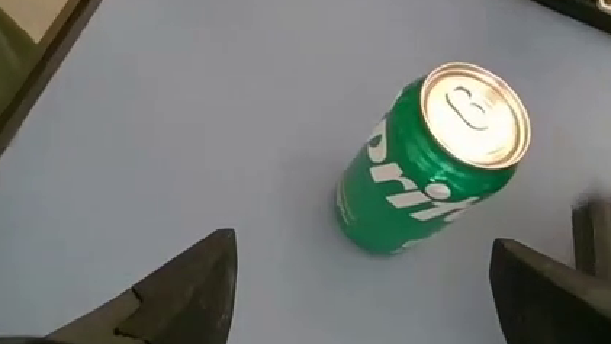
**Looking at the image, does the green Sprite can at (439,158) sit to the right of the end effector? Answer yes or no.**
yes

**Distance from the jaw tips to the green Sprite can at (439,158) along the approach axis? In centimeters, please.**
Something like 9.6 cm.

